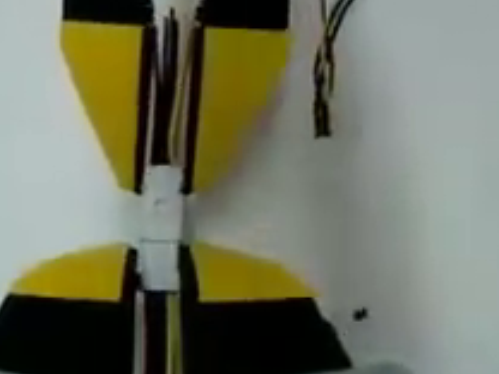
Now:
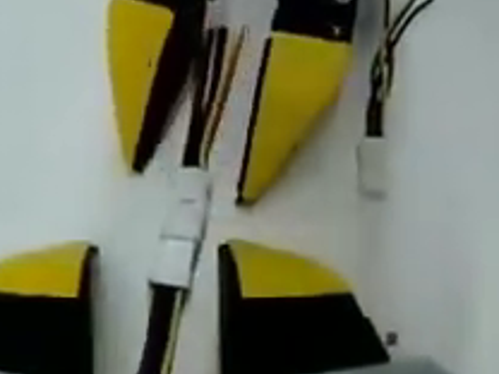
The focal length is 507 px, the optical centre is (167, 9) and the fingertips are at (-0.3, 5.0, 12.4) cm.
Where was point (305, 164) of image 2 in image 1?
[263, 159]
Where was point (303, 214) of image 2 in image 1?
[266, 205]
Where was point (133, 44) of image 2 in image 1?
[101, 70]
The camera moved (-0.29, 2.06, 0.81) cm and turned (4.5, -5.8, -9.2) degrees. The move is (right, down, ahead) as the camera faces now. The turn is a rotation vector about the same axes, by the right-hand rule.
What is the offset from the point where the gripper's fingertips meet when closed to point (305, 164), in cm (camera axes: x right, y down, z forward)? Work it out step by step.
In image 1: (263, 159)
Lens distortion: noticeable, but triangulation still works here
Without the rotation = (263, 159) rotated by (-4.5, 5.8, 9.2) degrees = (291, 226)
Parallax in y = 226 − 164 = 62 px
Pixels from centre = 226 − 9 = 217 px
Depth = (focal length × move down − pixels from centre × move ahead) / parallax = (507 × 2.06 − 217 × 0.81) / 62 = (1044.42 − 175.77) / 62 = 868.65 / 62 = 14.0 cm
Right of the camera ≈ 4.0 cm
Down from the camera ≈ 4.5 cm
From the fingertips = (right, down, depth) − fingertips = (4.0, 4.5, 14.0) − (-0.3, 5.0, 12.4) = (4.3, -0.5, 1.6) cm
If I closed now, would that point be between the fingertips? maybe
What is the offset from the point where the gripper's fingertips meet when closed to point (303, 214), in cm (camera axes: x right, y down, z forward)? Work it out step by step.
In image 1: (266, 205)
Lens distortion: noticeable, but triangulation still works here
Without the rotation = (266, 205) rotated by (-4.5, 5.8, 9.2) degrees = (287, 276)
Parallax in y = 276 − 214 = 62 px
Pixels from centre = 276 − 9 = 267 px
Depth = (focal length × move down − pixels from centre × move ahead) / parallax = (507 × 2.06 − 267 × 0.81) / 62 = (1044.42 − 216.27) / 62 = 828.15 / 62 = 13.4 cm
Right of the camera ≈ 3.9 cm
Down from the camera ≈ 5.9 cm
From the fingertips = (right, down, depth) − fingertips = (3.9, 5.9, 13.4) − (-0.3, 5.0, 12.4) = (4.2, 0.9, 1.0) cm
If I closed now, would that point be between the fingertips? maybe
